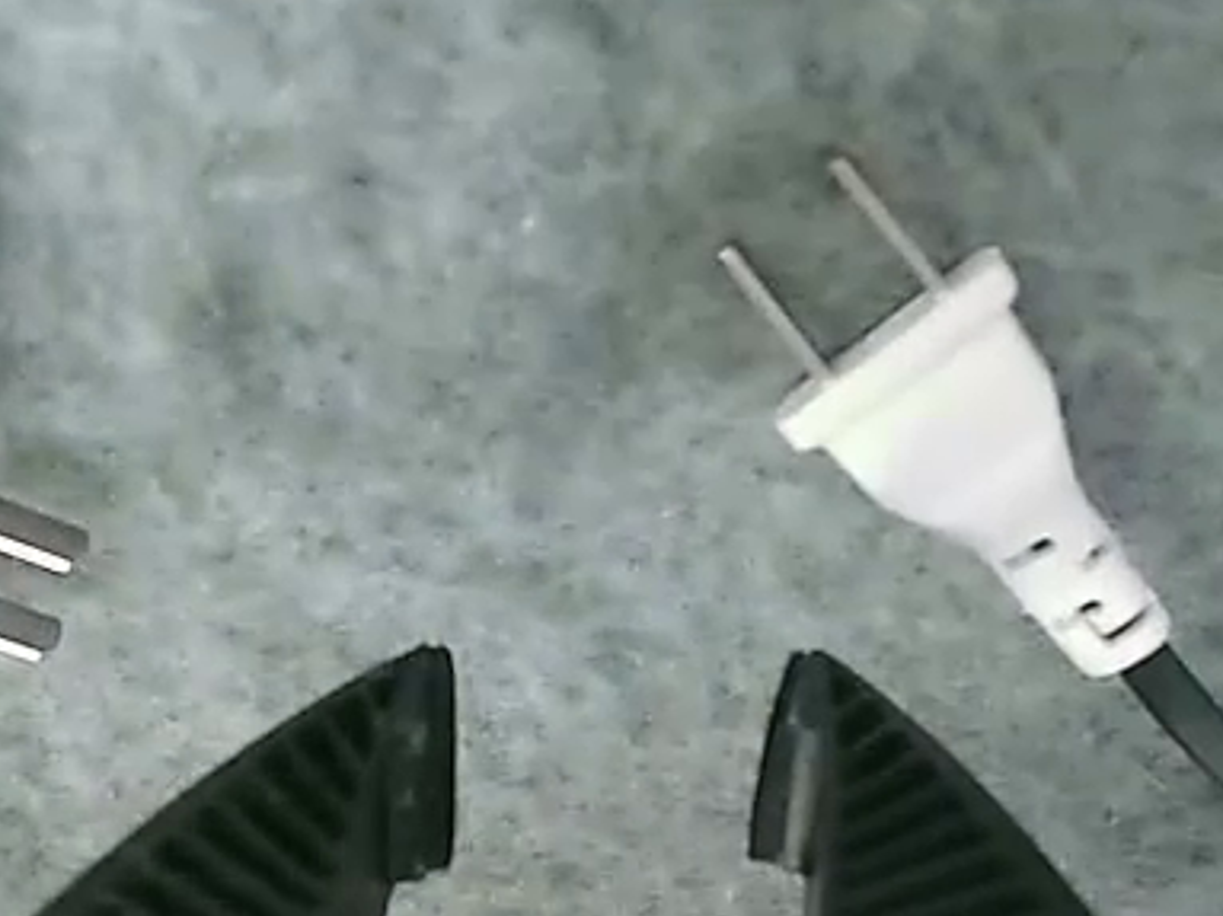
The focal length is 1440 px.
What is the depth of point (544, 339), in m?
0.139
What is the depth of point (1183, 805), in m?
0.165
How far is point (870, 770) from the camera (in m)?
0.112
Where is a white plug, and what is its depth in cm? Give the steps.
Pixel: (937, 413)
Edges: (846, 475), (1053, 382)
Apparent span = √((1053 - 846)² + (475 - 382)²) = 227 px
True span ≈ 2.0 cm
Depth = focal length × true span / apparent span = 1440 × 2.0 / 227 = 12.7 cm
